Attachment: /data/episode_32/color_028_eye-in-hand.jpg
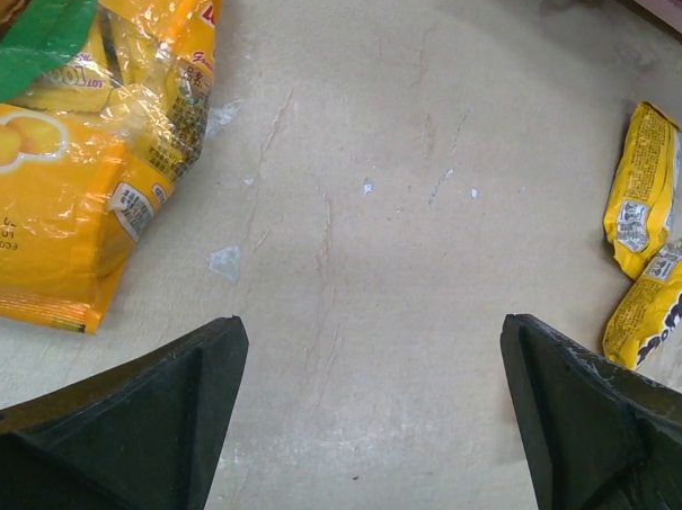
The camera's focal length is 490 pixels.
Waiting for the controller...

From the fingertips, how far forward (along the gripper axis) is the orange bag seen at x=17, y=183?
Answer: ~4.0 cm
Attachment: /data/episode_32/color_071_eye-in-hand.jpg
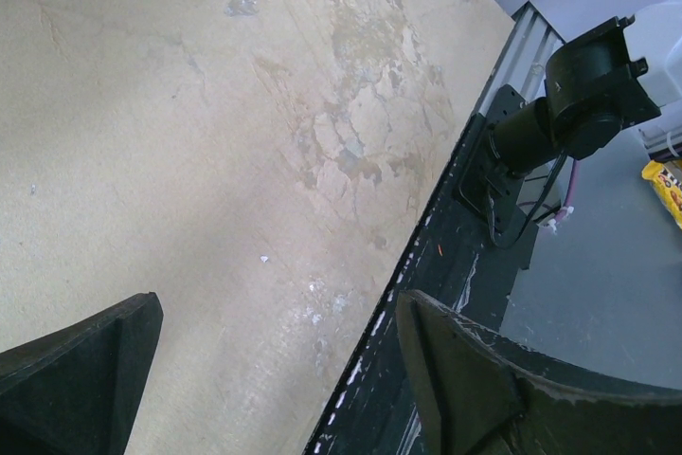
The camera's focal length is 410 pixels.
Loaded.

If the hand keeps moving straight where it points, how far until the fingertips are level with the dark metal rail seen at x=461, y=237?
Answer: ~17.4 cm
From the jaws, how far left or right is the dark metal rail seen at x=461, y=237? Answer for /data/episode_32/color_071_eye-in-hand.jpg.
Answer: 16.1 cm right
